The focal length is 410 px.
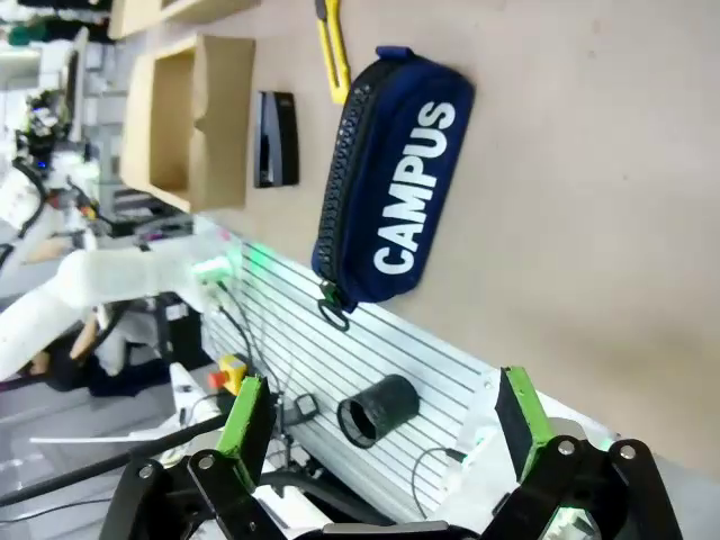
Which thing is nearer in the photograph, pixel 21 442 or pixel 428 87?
pixel 428 87

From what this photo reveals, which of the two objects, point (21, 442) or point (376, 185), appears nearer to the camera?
point (376, 185)

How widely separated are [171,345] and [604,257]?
2280mm

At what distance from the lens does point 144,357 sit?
2.66 metres

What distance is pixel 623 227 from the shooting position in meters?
0.24

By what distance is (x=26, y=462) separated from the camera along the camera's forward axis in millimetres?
2326

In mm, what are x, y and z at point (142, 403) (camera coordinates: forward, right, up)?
(3368, -2042, -1174)

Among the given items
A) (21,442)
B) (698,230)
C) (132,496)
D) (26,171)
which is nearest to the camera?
(132,496)

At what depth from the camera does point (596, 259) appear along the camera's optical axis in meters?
0.26

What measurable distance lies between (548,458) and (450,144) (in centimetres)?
27.1

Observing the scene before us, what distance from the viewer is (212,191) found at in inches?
20.48

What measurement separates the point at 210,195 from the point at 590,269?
45.7cm

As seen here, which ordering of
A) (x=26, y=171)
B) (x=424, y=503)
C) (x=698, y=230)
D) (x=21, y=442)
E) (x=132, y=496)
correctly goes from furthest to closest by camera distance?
(x=21, y=442) → (x=26, y=171) → (x=424, y=503) → (x=698, y=230) → (x=132, y=496)

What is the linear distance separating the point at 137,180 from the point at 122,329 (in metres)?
2.19

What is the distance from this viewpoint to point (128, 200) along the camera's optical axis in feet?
7.64

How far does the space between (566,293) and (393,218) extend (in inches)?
5.90

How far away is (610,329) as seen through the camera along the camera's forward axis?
10.38 inches

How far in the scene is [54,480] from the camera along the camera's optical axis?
408mm

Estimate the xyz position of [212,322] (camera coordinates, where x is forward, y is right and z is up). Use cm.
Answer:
(105.0, -39.6, -11.9)

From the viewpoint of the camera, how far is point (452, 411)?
1.841 ft

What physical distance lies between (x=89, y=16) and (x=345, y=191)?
4.96 m

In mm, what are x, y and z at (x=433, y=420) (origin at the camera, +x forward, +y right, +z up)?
(590, 110, -214)

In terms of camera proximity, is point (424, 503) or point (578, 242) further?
point (424, 503)
